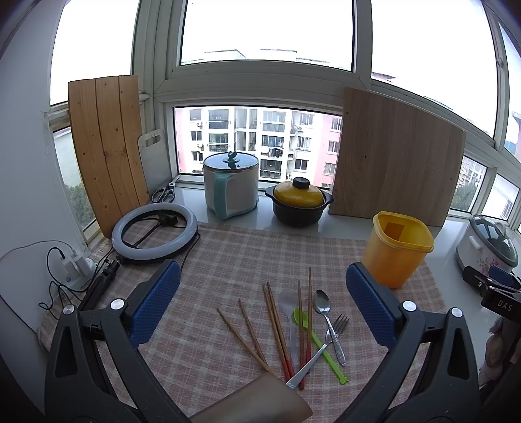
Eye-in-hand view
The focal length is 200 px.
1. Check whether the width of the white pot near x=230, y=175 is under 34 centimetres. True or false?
True
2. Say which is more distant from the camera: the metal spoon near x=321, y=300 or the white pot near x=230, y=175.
The white pot
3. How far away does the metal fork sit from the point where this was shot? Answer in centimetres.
About 30.9 centimetres
